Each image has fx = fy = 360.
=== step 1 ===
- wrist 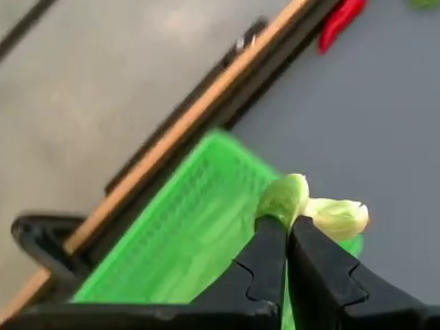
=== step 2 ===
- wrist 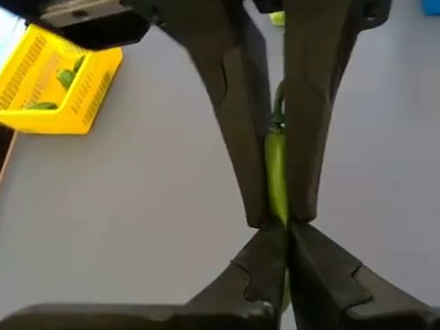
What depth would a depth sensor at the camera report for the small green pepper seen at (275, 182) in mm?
102 millimetres.
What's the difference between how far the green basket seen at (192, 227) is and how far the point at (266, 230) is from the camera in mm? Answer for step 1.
176 millimetres.
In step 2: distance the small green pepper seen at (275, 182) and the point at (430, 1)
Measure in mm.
372 millimetres.
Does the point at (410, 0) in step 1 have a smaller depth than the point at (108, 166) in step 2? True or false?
True.
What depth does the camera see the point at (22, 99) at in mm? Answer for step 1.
1332 millimetres.
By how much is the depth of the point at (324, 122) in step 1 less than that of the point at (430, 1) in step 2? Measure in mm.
91 millimetres.
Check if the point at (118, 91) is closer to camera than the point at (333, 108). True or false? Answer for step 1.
False.
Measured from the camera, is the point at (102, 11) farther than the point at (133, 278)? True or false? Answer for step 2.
False.
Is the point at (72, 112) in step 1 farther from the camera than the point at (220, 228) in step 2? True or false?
True.
